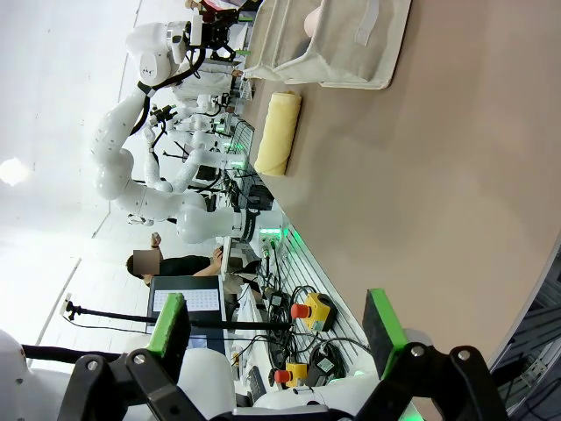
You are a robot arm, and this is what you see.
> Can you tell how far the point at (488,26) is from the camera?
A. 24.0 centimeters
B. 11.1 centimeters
A
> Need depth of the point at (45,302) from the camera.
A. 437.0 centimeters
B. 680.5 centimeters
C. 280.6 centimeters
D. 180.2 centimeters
C
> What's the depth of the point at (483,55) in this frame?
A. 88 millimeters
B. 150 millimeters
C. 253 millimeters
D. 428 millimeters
C
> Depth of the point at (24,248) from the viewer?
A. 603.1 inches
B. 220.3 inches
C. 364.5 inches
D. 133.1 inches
D
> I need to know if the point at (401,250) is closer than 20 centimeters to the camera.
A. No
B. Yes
A
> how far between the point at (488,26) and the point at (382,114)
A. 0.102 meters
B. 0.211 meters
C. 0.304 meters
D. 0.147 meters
B
